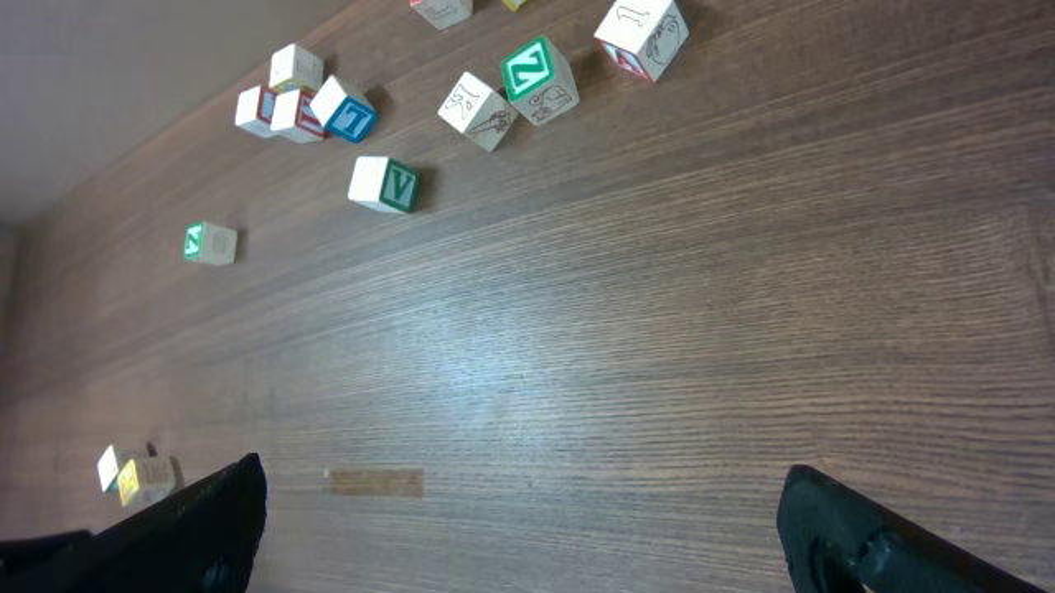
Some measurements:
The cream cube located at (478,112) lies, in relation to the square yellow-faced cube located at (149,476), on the right side of it in the image.
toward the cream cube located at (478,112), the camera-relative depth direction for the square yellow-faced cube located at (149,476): closer
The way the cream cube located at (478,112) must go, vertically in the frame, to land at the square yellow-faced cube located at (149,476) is down.
